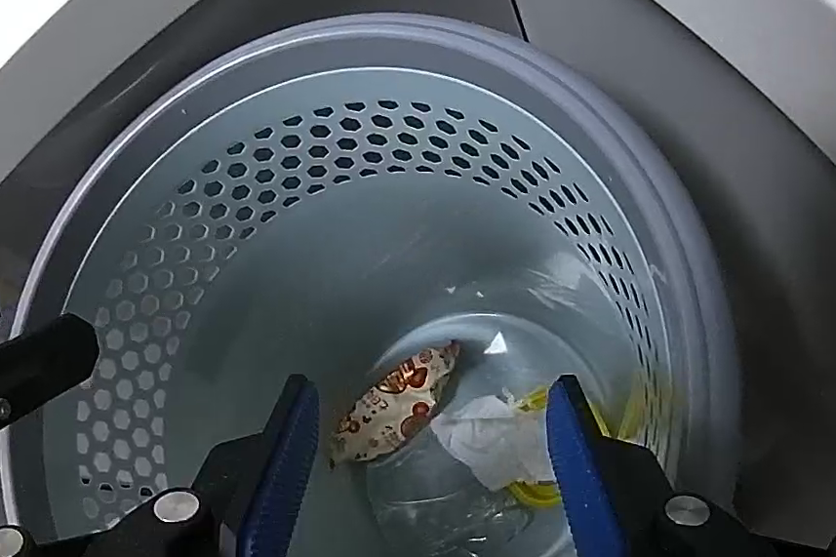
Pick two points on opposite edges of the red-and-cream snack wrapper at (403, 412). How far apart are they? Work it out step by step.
True span ≈ 4.2 cm
Opposite edges: (376, 383), (419, 430)
Apparent span = sqrt((419 - 376)^2 + (430 - 383)^2) = 64 px
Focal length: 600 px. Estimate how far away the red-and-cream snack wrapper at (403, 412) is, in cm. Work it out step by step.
Depth = focal length * true span / apparent span = 600 * 4.2 / 64 = 39.4 cm
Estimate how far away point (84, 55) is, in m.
0.18
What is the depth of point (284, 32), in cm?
20.9
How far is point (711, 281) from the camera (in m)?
0.13
